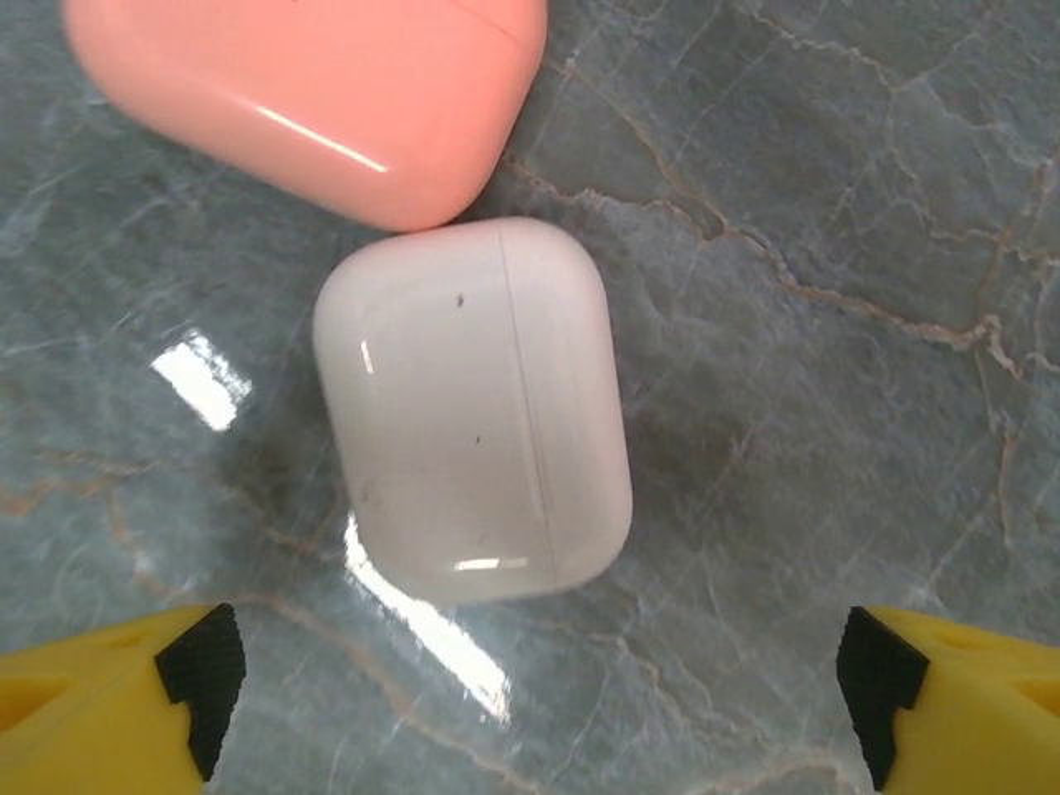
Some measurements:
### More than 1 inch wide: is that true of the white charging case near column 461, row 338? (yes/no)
Yes.

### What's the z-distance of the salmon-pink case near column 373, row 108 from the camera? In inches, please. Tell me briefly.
It's roughly 3.4 inches from the lens.

